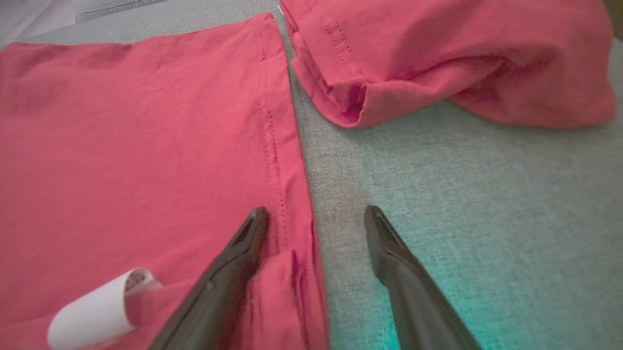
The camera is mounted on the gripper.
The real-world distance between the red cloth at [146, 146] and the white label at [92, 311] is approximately 7.7 cm.
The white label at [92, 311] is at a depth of 7.0 cm.
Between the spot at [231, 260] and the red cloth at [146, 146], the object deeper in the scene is the red cloth at [146, 146].
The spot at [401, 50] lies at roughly 10.0 cm from the camera.
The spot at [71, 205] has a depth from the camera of 10.3 cm.
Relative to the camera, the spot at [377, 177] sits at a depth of 10.6 cm.
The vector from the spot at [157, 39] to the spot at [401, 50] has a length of 15.9 cm.
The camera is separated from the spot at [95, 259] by 9.4 cm.
